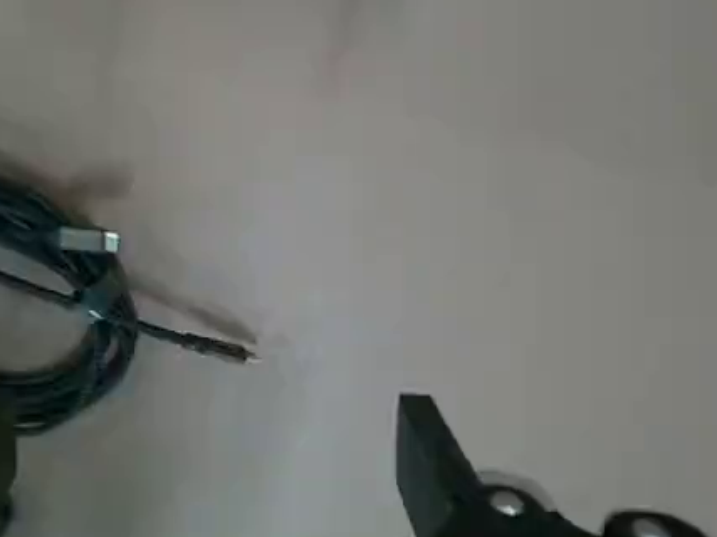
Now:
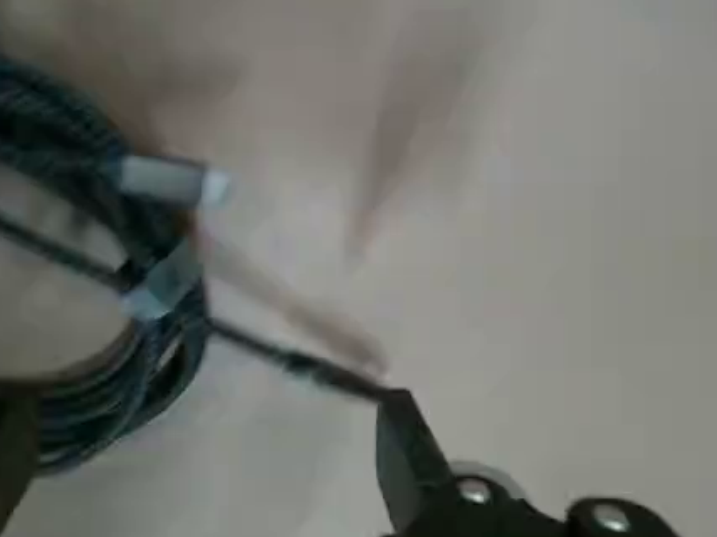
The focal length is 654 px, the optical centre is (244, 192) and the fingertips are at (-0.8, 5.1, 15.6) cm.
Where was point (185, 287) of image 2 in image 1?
[110, 302]
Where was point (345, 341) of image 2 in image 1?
[226, 325]
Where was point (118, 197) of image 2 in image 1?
[61, 251]
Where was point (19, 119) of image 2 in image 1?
[0, 210]
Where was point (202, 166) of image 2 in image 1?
[103, 229]
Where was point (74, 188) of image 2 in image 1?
[37, 249]
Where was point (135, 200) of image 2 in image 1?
[72, 252]
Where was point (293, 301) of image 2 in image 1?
[188, 302]
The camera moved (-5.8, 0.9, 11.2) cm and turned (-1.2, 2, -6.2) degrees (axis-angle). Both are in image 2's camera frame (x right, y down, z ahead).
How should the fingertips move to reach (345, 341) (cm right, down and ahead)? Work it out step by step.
Match in image 1: (226, 325)
Lens distortion: small
With the camera's turn undone = (226, 325) rotated by (1.2, -2, 6.2) degrees = (190, 307)
Shift in x = 190 − 345 = -155 px
Pixels from centre = 190 − 244 = -54 px
Depth = (focal length × move right − pixels from centre × move ahead) / shift = (654 × (-5.8) − (-54) × 11.2) / (-155) = (-3793.2 − (-604.8)) / (-155) = -3188.4 / (-155) = 20.6 cm
Right of the camera = (x − centre x) × depth / focal length = (345 − 244) × 20.6 / 654 = 3.2 cm
Down from the camera = (y − centre y) × depth / focal length = (341 − 192) × 20.6 / 654 = 4.7 cm
From the fingertips = (right, down, depth) − fingertips = (3.2, 4.7, 20.6) − (-0.8, 5.1, 15.6) = (4.0, -0.4, 5.0) cm
Would closing now pinch that exact spot? no
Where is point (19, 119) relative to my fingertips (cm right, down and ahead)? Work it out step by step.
Match in image 1: (0, 210)
Lens distortion: small
With the camera's turn undone = (0, 210) rotated by (1.2, -2, 6.2) degrees = (-26, 168)
Shift in y = 168 − 119 = 49 px
Pixels from centre = 168 − 192 = -24 px
Depth = (focal length × move down − pixels from centre × move ahead) / shift = (654 × 0.9 − (-24) × 11.2) / 49 = (588.6 − (-268.8)) / 49 = 857.4 / 49 = 17.5 cm
Right of the camera = (x − centre x) × depth / focal length = (19 − 244) × 17.5 / 654 = -6.0 cm
Down from the camera = (y − centre y) × depth / focal length = (119 − 192) × 17.5 / 654 = -2.0 cm
From the fingertips = (right, down, depth) − fingertips = (-6.0, -2.0, 17.5) − (-0.8, 5.1, 15.6) = (-5.2, -7.1, 1.9) cm
Would closing now pinch that exact spot? no
